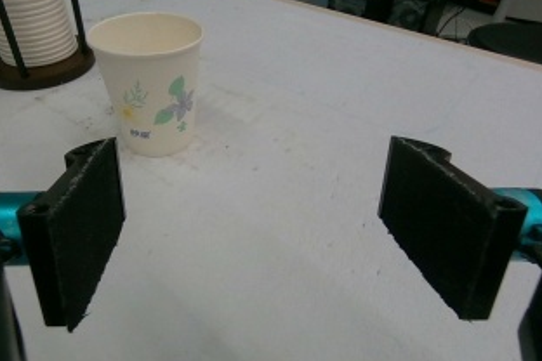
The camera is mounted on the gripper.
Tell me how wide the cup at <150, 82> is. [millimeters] 59 mm.
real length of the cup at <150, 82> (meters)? 0.099 m.
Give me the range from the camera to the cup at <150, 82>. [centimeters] 22.9 cm.
